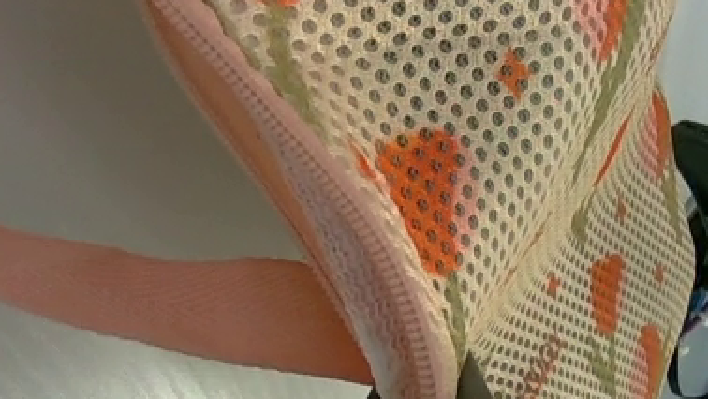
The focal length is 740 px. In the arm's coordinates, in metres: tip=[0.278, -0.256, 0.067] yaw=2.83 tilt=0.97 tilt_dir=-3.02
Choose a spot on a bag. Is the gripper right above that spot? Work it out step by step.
Bag: pixel (413, 15)
Spot straight below the gripper: (234, 274)
Offset right in the image ≈ -0.005 m (as if seen from straight overhead; perspective puts the point's pixel right of the landing spot)
Offset up in the image ≈ 0.070 m
Image right, in the arm's axes = (cos(yaw), sin(yaw)) = (cos(2.83), sin(2.83)) = (-0.952, 0.307)
Image up, in the arm's axes = (-sin(yaw), cos(yaw)) = (-0.307, -0.952)
Move = offset right × image right + offset up × image up = -0.005 × (-0.952, 0.307) + 0.070 × (-0.307, -0.952) = (-0.017, -0.068) m
New position = tip + move = (0.278, -0.256) + (-0.017, -0.068) = (0.261, -0.324) m
Length of the move = √((-0.017)² + (-0.068)²) = 0.070 m
Lined up (within 0.02 m)? 0.070 ≥ 0.02, so no
